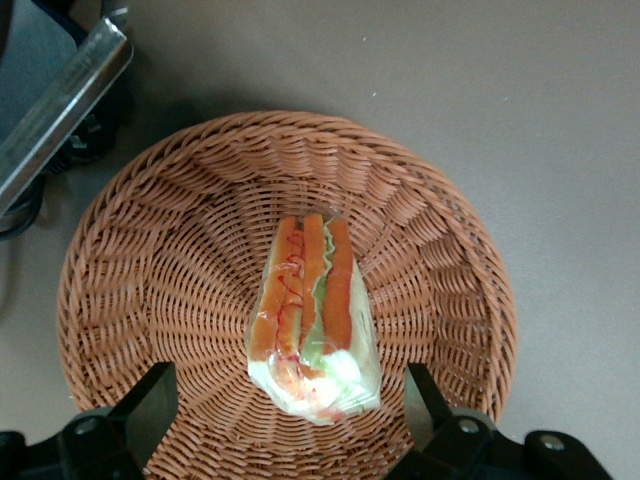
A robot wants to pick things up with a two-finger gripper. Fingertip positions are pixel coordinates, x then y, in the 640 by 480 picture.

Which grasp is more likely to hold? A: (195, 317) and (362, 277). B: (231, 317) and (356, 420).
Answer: B

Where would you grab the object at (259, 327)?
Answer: [[230, 335], [379, 307]]

